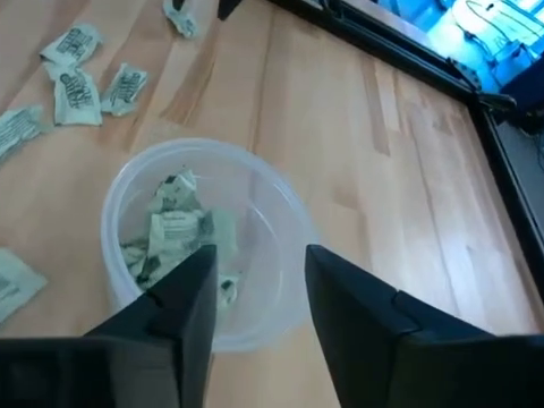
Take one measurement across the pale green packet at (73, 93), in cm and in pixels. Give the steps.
Real span ≈ 3.1 cm
Endpoints: (54, 97), (96, 89)
Span in pixels = √((96 - 54)² + (97 - 89)²) = 43 px
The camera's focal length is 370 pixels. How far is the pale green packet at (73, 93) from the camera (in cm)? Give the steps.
Distance from the camera = focal length · real span / span in pixels = 370 · 3.1 / 43 = 26.7 cm
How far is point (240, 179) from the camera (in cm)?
20.8
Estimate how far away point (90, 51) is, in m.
0.309
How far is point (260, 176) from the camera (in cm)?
20.4
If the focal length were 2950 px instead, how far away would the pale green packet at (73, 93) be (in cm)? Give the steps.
Distance from the camera = focal length · real span / span in pixels = 2950 · 3.1 / 43 = 212.7 cm
